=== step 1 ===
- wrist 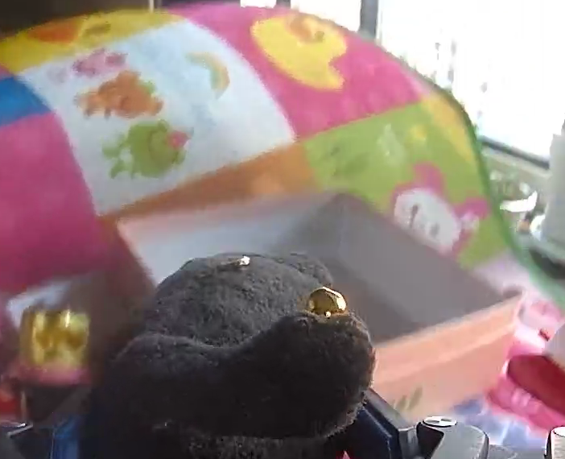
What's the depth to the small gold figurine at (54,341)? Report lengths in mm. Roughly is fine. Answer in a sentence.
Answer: In camera coordinates, the small gold figurine at (54,341) has a depth of 318 mm.
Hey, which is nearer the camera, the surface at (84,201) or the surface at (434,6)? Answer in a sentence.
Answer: Of the surface at (434,6) and the surface at (84,201), the one nearer the lens is the surface at (84,201).
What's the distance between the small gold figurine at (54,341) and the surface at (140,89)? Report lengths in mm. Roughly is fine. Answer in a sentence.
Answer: Taking depth into account, the small gold figurine at (54,341) and the surface at (140,89) are 256 mm apart.
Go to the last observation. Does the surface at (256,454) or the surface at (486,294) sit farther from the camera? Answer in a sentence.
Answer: When the surface at (256,454) and the surface at (486,294) are compared by camera distance, the farther is the surface at (486,294).
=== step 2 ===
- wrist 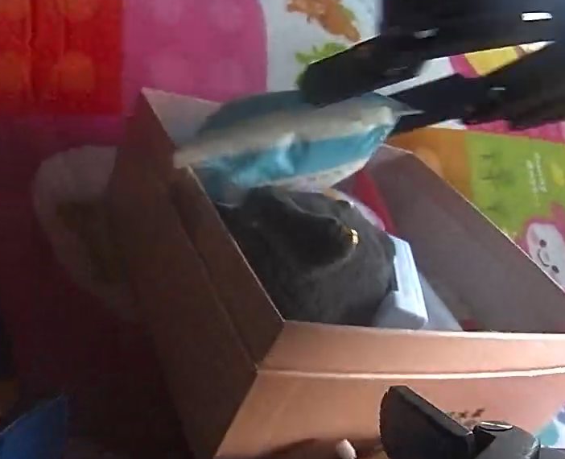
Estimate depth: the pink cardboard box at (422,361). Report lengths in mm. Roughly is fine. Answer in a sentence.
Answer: In this image, the depth of the pink cardboard box at (422,361) is roughly 195 mm.
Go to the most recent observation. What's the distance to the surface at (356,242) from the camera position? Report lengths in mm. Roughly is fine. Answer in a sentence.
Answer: Relative to the camera, the surface at (356,242) sits at a depth of 246 mm.
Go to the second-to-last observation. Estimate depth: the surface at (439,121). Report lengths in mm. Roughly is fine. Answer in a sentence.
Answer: By my estimate, the surface at (439,121) is 665 mm from the camera.
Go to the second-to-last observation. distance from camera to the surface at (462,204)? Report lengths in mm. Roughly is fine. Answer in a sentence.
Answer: The depth of the surface at (462,204) is 615 mm.
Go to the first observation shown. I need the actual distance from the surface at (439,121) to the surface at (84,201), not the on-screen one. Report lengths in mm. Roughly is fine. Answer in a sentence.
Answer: distance from the surface at (439,121) to the surface at (84,201) is roughly 411 mm
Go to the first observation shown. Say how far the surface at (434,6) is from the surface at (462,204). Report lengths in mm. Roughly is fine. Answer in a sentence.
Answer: The real-world distance between the surface at (434,6) and the surface at (462,204) is approximately 2220 mm.
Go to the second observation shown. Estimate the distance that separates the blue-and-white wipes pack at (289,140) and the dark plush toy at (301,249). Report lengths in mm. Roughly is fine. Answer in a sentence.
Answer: The segment joining the blue-and-white wipes pack at (289,140) and the dark plush toy at (301,249) has a length of 45 mm.
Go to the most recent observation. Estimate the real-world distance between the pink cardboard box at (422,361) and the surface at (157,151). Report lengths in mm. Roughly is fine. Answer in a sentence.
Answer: The direct distance between the pink cardboard box at (422,361) and the surface at (157,151) works out to 151 mm.
